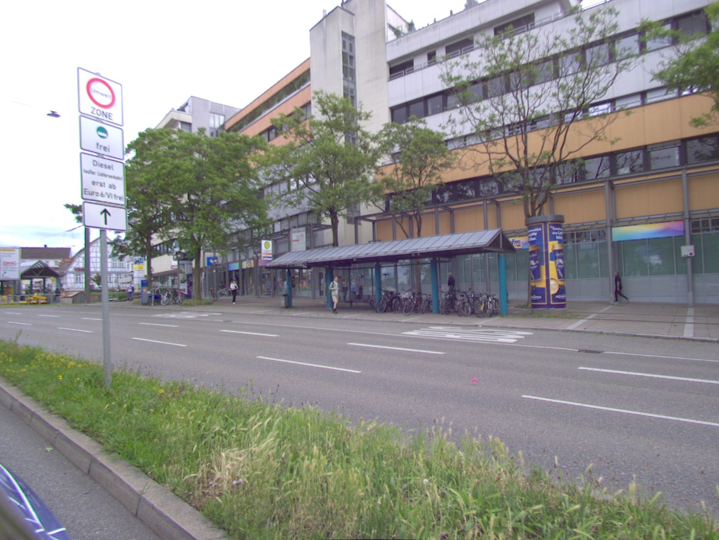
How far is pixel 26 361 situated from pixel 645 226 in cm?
2468

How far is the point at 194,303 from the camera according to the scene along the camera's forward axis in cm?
3281

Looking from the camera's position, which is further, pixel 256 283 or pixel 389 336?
pixel 256 283

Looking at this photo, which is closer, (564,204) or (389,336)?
(389,336)

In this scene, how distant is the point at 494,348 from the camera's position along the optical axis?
12062mm

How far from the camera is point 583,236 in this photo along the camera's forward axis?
84.0 ft

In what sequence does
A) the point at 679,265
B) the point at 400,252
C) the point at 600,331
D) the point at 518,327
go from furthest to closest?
the point at 679,265, the point at 400,252, the point at 518,327, the point at 600,331

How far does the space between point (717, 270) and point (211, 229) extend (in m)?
29.9

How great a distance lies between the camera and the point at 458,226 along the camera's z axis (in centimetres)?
3069

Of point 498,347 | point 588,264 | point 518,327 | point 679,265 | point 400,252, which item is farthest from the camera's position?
point 588,264

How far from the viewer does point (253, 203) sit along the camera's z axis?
112 feet

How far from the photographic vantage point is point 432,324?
18188 mm

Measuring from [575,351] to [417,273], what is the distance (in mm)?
21466

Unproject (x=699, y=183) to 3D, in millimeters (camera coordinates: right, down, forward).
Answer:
(17497, -4325, 22457)

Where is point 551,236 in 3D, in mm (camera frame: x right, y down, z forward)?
(8060, -1366, 18520)

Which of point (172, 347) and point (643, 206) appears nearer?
point (172, 347)

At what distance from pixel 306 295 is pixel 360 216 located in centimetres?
854

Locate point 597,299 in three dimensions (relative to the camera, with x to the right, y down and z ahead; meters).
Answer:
(13.74, 1.63, 25.33)

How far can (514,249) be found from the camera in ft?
67.9

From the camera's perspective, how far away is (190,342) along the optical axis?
540 inches

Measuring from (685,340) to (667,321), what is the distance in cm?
446

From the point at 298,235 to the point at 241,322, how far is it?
576 inches

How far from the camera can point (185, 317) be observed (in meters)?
26.7
